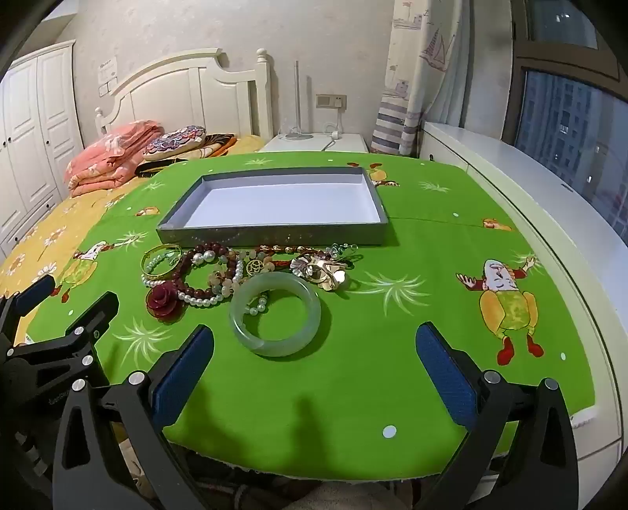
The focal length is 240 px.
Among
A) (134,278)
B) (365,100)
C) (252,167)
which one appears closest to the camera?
(134,278)

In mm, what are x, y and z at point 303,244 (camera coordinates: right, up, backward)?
(-14, 18, -279)

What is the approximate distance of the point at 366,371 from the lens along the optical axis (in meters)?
0.173

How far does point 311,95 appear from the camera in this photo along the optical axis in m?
1.167

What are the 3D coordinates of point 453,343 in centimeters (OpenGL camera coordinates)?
(12.4, -7.5, -18.3)

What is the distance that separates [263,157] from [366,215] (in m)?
0.342

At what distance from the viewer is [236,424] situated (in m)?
0.140

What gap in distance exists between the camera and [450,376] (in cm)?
7.4

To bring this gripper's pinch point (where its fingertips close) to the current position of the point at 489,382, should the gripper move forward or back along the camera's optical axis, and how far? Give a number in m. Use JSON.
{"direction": "back", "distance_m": 0.070}

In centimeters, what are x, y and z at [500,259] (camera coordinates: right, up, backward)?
(25.2, 0.1, -26.1)

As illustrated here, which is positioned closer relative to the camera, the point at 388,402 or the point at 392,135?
the point at 388,402

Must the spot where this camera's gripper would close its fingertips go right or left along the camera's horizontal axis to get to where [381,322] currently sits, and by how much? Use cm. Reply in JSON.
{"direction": "right", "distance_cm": 5.8}

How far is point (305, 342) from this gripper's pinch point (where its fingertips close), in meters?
0.061

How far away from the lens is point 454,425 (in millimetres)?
130

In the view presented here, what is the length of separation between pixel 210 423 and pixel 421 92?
101.0 cm

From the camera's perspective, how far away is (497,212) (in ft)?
1.159

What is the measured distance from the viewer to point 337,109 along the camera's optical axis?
3.989 feet

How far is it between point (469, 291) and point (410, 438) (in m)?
0.167

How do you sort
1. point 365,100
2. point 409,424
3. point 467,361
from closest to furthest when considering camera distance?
point 467,361, point 409,424, point 365,100

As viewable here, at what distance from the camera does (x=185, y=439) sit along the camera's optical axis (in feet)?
0.409

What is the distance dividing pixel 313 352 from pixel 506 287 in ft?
0.786

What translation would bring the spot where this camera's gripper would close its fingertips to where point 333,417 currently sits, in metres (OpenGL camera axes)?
(0.012, -0.077, -0.017)

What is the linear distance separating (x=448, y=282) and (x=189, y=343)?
24.9 centimetres

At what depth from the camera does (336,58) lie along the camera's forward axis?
1002 mm

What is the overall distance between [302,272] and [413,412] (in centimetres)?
16.5

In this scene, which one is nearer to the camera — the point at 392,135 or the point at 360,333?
the point at 360,333

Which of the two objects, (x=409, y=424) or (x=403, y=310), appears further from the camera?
(x=403, y=310)
